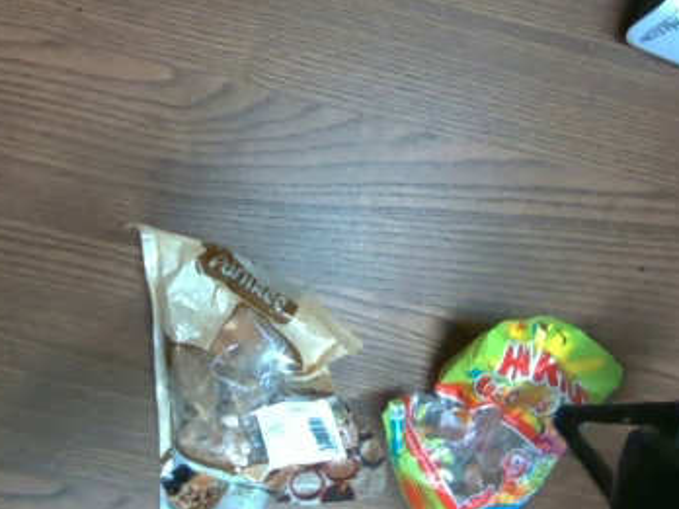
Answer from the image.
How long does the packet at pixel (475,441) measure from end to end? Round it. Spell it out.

sixteen centimetres

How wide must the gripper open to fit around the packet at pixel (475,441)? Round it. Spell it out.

nine centimetres

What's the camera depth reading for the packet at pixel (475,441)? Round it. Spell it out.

forty centimetres

